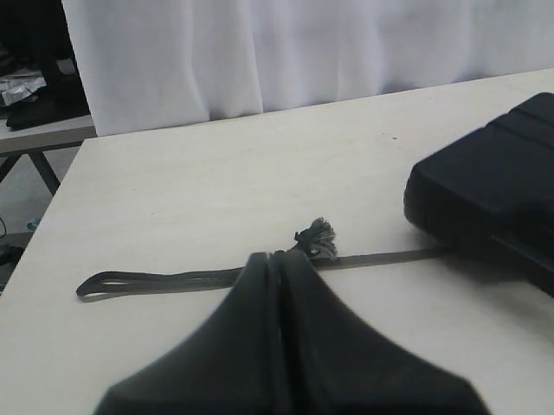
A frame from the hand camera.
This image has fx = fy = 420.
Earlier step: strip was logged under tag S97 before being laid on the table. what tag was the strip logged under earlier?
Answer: The strip was logged under tag S97.
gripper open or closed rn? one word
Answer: Closed
Who's farther from the camera here, the spot at (515, 152) or the spot at (99, 199)? Format: JSON
Answer: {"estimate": "spot at (99, 199)"}
Of the two, the frayed knot at (318, 238) and the spot at (70, 354), which one is farther back? Format: JSON
Answer: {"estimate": "frayed knot at (318, 238)"}
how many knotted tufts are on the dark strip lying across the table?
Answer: There is one knotted tuft.
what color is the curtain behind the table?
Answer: White
